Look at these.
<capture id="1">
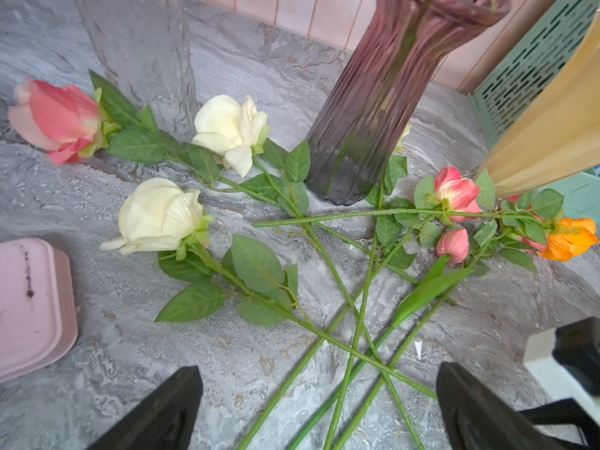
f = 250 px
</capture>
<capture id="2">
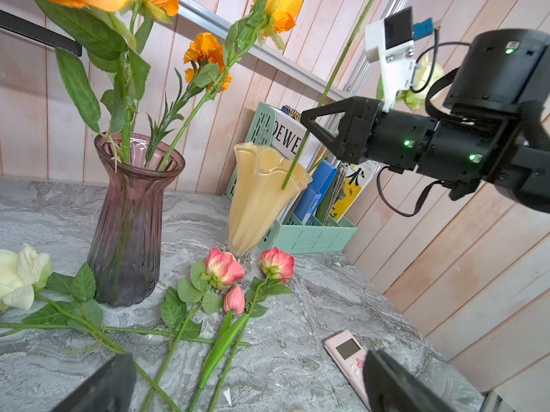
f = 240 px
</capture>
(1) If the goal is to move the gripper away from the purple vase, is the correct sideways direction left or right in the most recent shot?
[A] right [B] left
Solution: [A] right
